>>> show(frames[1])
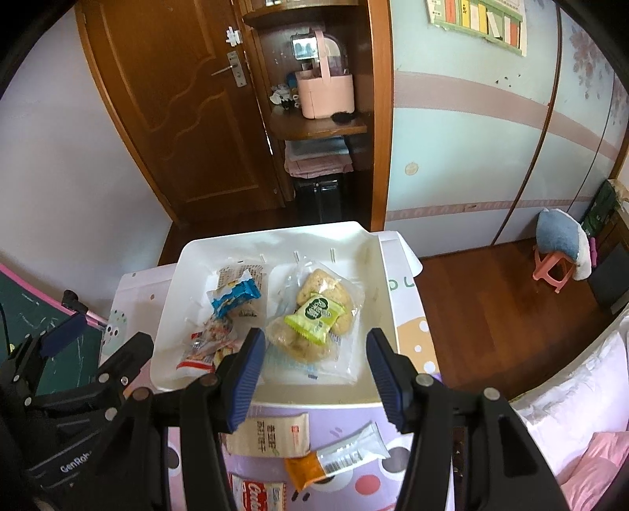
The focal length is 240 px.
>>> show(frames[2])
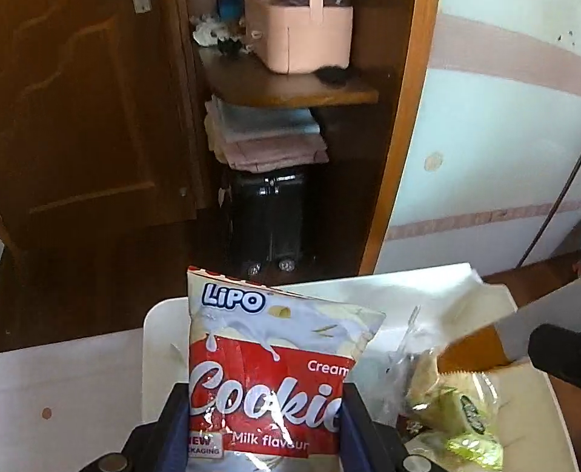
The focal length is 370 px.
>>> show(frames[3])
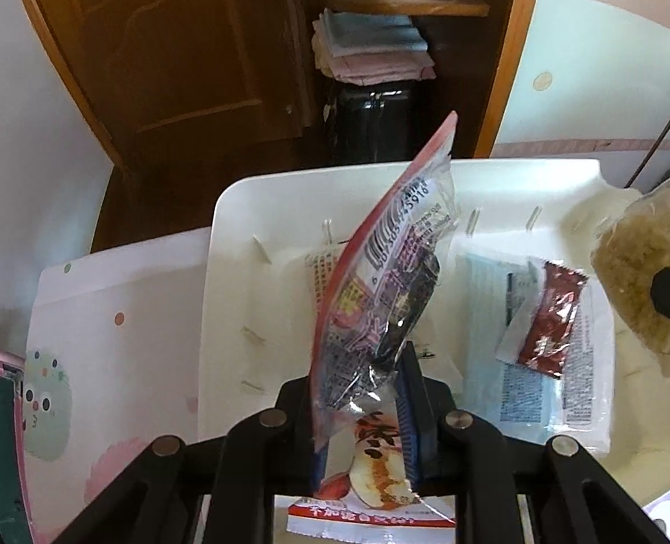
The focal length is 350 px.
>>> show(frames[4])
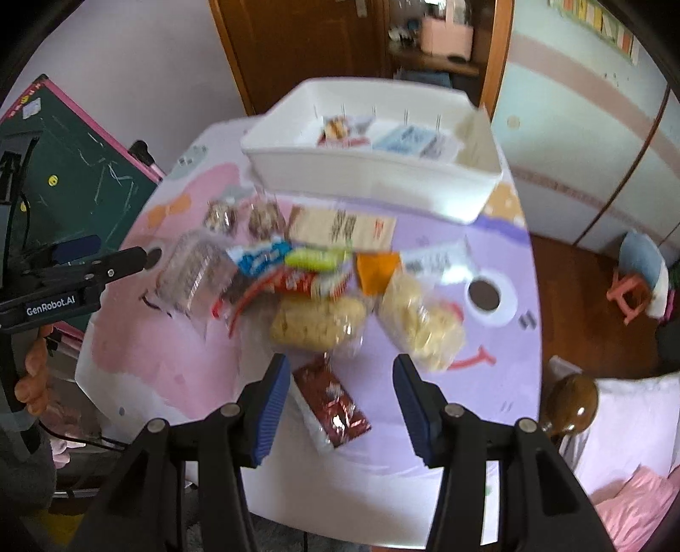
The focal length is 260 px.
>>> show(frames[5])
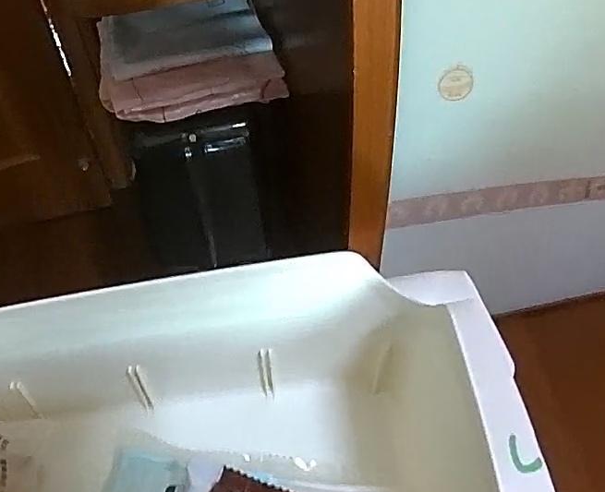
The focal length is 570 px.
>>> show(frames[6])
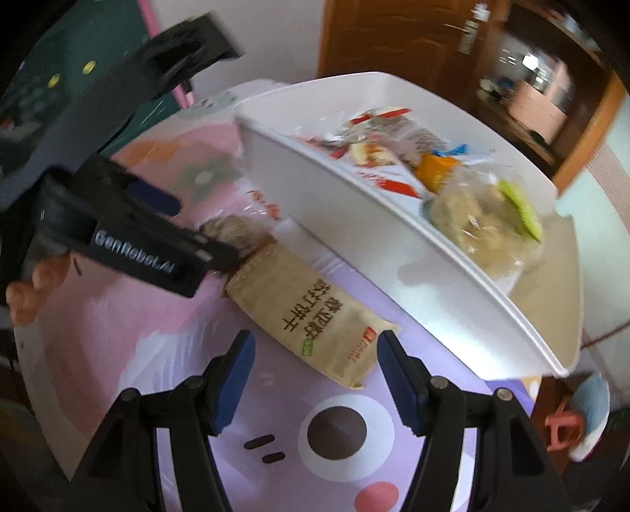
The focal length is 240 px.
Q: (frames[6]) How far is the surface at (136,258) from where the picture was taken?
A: 7.4 cm
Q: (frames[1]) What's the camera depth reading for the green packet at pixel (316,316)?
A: 25.9 cm
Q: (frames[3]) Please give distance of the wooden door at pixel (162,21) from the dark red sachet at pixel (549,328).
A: 120.9 cm
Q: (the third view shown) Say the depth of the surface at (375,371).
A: 8.8 cm
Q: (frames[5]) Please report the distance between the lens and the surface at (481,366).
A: 27.9 cm
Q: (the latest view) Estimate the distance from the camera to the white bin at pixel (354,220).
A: 14.1 cm
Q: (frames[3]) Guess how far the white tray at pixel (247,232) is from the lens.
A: 24.5 cm
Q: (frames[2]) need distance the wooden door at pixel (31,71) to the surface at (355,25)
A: 90.1 cm
